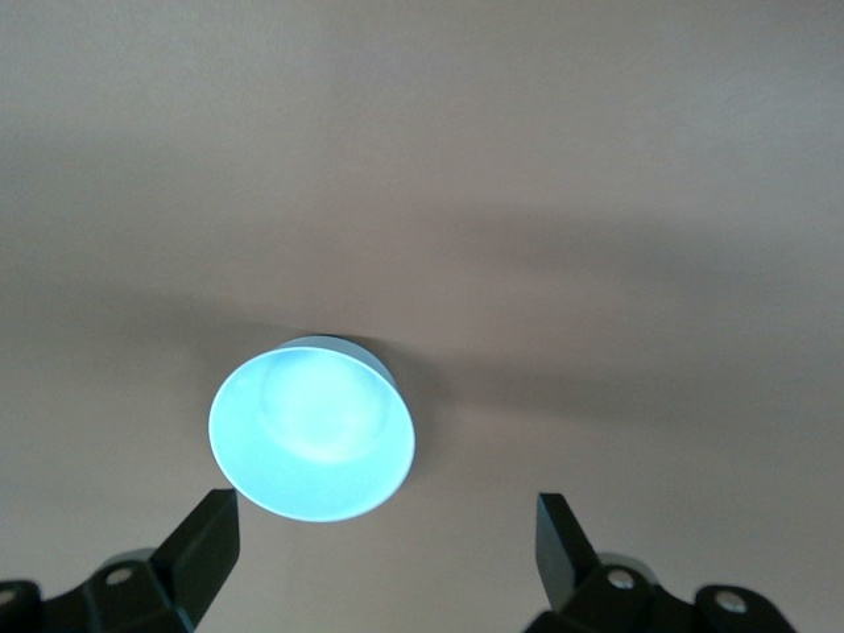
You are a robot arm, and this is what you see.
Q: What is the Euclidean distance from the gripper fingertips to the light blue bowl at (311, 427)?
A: 19.2 centimetres
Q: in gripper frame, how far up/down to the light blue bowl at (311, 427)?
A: 3.5 centimetres down
